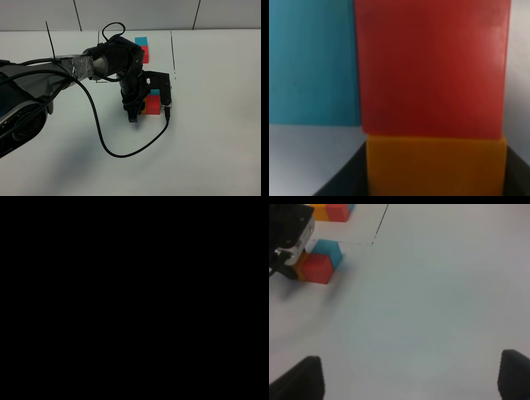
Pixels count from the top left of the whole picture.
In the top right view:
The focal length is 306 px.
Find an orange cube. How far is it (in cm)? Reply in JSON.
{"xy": [435, 166], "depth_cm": 9.2}
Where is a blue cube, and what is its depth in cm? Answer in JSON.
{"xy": [309, 54], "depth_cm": 9.5}
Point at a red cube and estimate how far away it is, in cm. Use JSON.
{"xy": [432, 61], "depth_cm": 8.7}
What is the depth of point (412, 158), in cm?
9.2
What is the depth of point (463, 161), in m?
0.092
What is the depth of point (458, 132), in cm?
9.1
